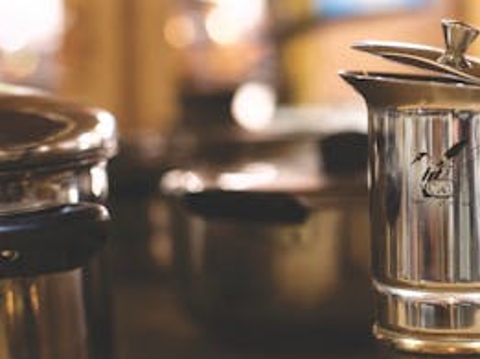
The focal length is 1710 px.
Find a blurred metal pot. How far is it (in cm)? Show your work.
Pixel: (276, 242)
Opposite edges: (181, 286), (366, 199)
Apparent size = √((366 - 181)² + (286 - 199)²) = 204 px
Actual size ≈ 11.9 cm
Distance from the camera = focal length × actual size / apparent size = 1710 × 11.9 / 204 = 99.8 cm
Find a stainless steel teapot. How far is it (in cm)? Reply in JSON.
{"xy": [466, 260], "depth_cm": 75.5}
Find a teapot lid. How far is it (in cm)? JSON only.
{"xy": [453, 59], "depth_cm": 74.8}
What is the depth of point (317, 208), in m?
0.980
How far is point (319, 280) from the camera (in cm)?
98.6
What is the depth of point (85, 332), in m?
0.849
